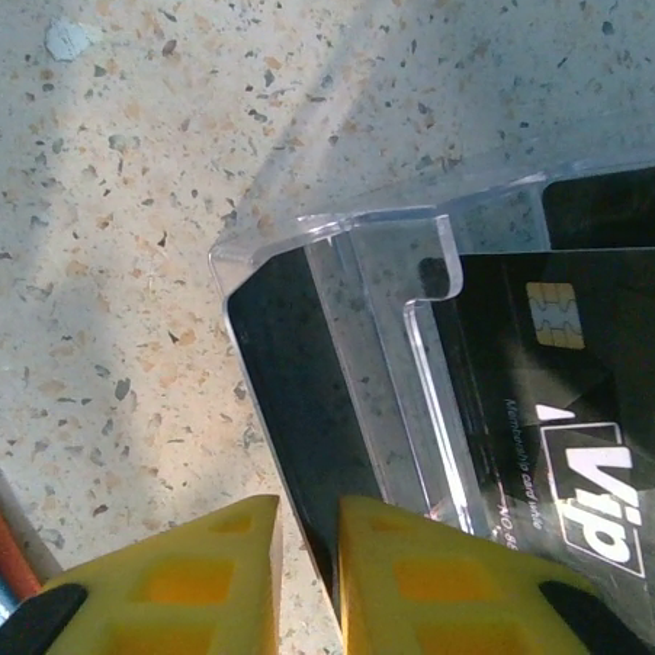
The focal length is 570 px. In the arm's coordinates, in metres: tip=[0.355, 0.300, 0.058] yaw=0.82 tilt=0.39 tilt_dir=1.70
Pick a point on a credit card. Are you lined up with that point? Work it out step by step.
Credit card: at (600, 365)
Where the gripper would land: (261, 428)
Gap right in the image ≈ 0.034 m
Gap up in the image ≈ 0.030 m
Image right, in the arm's axes = (cos(yaw), sin(yaw)) = (cos(0.82), sin(0.82)) = (0.682, 0.731)
Image up, in the arm's axes = (-sin(yaw), cos(yaw)) = (-0.731, 0.682)
Move = gap right × image right + gap up × image up = 0.034 × (0.682, 0.731) + 0.030 × (-0.731, 0.682) = (0.001, 0.045) m
Goal = tip + move = (0.355, 0.300) + (0.001, 0.045) = (0.356, 0.345) m
Length of the move = √(0.001² + 0.045²) = 0.045 m
Lined up (within 0.02 m)? 0.045 ≥ 0.02, so no
